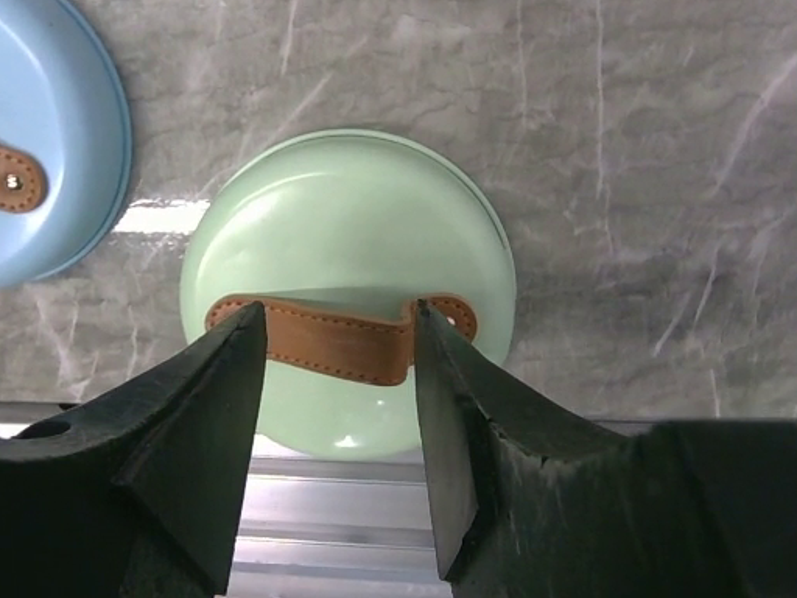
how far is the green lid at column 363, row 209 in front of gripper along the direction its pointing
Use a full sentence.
To be level with the green lid at column 363, row 209, the gripper must still advance 0.040 m.
